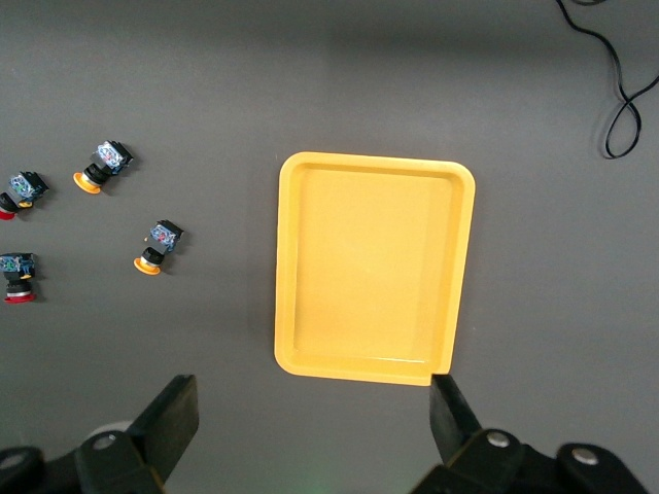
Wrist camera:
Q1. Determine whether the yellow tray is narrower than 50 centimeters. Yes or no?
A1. Yes.

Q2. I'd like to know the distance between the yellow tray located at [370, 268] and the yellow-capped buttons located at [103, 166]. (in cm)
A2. 41.9 centimeters.

